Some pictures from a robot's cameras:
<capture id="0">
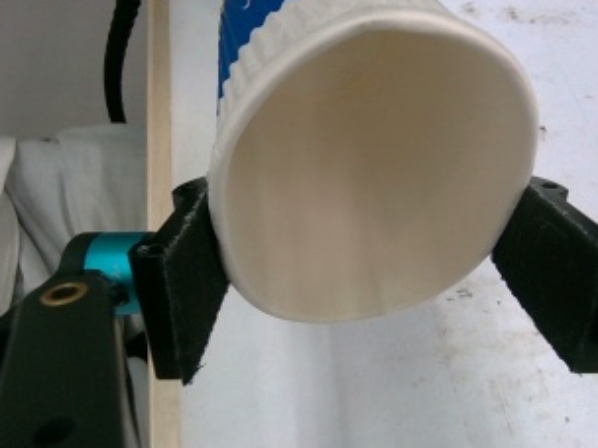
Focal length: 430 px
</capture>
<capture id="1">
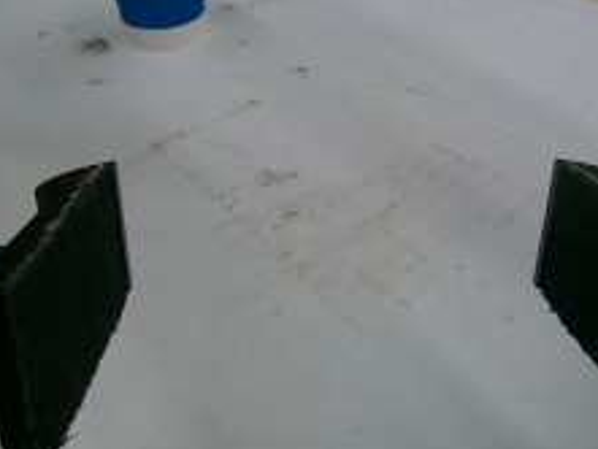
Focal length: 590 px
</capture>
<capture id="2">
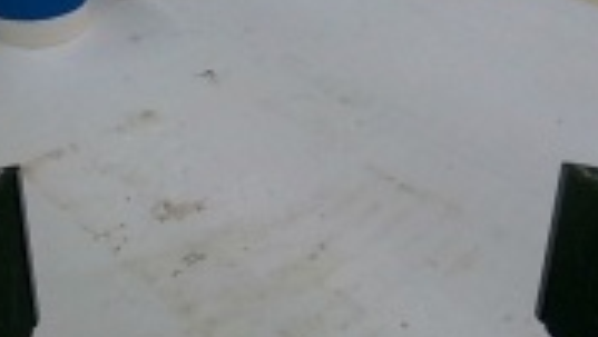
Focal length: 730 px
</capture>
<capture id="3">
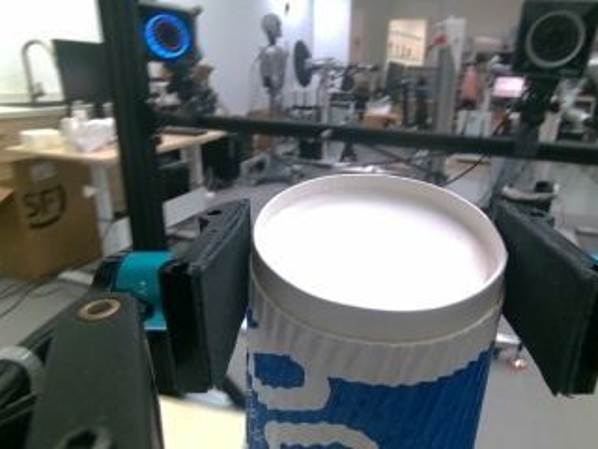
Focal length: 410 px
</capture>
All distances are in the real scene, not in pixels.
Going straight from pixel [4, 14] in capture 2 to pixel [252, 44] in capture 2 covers 5.5 inches.
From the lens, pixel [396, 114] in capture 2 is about 14.6 inches away.
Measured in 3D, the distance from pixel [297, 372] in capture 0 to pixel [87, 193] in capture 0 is 9.8 inches.
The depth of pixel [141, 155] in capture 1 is 12.9 inches.
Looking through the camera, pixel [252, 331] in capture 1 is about 9.4 inches away.
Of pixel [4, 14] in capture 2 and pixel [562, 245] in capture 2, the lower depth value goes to pixel [562, 245] in capture 2.
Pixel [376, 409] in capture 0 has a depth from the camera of 8.5 inches.
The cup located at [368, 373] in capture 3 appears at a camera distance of 2.7 inches.
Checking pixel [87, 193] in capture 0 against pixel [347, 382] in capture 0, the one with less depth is pixel [347, 382] in capture 0.
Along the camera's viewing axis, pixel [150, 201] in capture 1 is 11.8 inches out.
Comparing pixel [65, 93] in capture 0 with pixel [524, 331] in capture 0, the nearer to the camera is pixel [524, 331] in capture 0.
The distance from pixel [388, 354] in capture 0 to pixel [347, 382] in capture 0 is 1.1 inches.
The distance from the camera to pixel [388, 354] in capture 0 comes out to 9.0 inches.
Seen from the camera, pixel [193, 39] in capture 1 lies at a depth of 16.8 inches.
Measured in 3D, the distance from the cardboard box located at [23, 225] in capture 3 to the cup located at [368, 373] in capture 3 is 97.5 inches.
